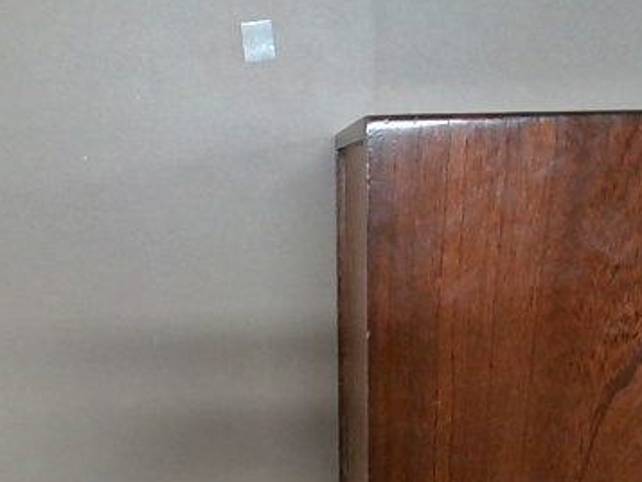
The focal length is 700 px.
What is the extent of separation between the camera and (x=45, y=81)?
1.799 ft

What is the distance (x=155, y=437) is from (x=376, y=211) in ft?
1.089

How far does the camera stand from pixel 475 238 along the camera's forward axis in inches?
14.58

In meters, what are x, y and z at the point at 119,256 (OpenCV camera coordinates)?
(-0.167, 0.013, 0.566)

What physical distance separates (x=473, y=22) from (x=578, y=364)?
301 millimetres

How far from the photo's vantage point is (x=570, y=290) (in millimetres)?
376

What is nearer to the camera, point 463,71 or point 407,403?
point 407,403

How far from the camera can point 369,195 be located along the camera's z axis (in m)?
0.366

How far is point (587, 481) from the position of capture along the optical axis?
1.273ft

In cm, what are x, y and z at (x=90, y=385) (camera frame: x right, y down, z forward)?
(-19.7, 12.4, 57.5)

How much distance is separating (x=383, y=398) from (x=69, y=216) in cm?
32.1

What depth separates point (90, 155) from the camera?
0.556m

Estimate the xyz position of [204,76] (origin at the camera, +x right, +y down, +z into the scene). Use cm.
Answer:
(-9.4, -13.0, 55.6)

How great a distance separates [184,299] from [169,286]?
0.052 ft

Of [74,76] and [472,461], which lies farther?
[74,76]

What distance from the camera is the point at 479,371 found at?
0.378 m

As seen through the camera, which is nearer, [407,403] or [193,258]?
[407,403]

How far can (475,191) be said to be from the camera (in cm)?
36.8

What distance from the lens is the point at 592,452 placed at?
38.7 cm

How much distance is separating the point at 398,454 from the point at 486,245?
122 mm

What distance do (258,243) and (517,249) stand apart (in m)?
0.252
